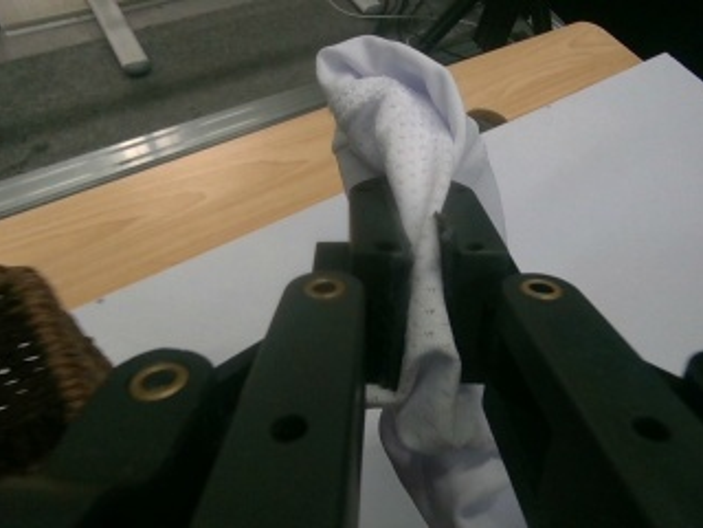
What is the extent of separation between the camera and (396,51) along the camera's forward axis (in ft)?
0.377

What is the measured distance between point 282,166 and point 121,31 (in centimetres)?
124.1

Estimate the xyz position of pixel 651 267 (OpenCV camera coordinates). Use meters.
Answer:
(0.230, 0.003, 0.353)

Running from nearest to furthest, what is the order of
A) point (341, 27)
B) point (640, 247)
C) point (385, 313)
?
point (385, 313) < point (640, 247) < point (341, 27)

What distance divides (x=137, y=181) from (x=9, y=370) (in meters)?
0.195

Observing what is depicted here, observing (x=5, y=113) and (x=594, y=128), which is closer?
(x=594, y=128)

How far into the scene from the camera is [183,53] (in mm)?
1372

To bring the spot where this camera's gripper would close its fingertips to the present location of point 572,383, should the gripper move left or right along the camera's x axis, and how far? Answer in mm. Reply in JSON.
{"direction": "right", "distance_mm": 17}

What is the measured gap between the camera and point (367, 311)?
3.46 inches

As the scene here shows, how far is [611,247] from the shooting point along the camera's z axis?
0.358 metres

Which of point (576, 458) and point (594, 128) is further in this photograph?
point (594, 128)

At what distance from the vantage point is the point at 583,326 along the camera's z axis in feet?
0.222

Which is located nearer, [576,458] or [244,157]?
[576,458]

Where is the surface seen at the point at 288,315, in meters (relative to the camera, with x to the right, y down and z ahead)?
(-0.009, 0.008, 0.072)

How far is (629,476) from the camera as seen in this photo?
1.80 inches

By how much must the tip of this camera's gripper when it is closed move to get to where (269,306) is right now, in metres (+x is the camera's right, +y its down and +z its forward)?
(-0.061, 0.031, 0.192)

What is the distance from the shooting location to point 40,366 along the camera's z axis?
0.680ft

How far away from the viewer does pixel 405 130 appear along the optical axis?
0.344ft

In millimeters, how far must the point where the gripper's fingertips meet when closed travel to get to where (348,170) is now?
28

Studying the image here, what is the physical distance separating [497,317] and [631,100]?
1.595 feet

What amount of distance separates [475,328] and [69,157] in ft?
4.195

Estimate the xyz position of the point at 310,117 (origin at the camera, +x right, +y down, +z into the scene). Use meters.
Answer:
(-0.035, -0.128, 0.419)

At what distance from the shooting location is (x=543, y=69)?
0.499 meters

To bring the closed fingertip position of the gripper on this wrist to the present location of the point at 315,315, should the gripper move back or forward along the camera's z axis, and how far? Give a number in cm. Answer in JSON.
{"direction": "back", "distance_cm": 3.5}

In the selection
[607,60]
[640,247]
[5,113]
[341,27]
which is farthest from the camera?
[341,27]

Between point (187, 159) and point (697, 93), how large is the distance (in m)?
0.509

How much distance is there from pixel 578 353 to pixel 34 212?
0.378m
